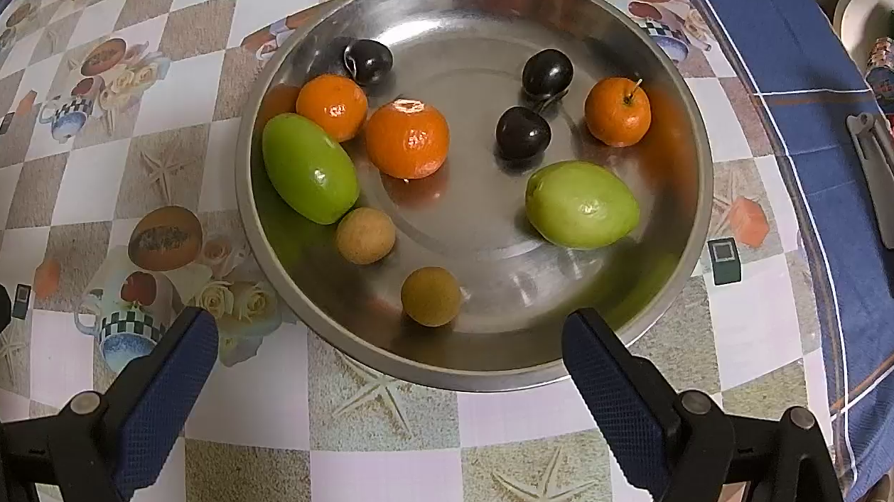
Which would hide a smaller part of the camera image when carried close to the lens, the steel bowl at (x=461, y=30) or the tangerine at (x=406, y=133)?
A. the tangerine
B. the steel bowl
A
A case fits the tangerine at (x=406, y=133) snugly. Would there be room to spare if the steel bowl at (x=461, y=30) were put in it instead?
A. yes
B. no
B
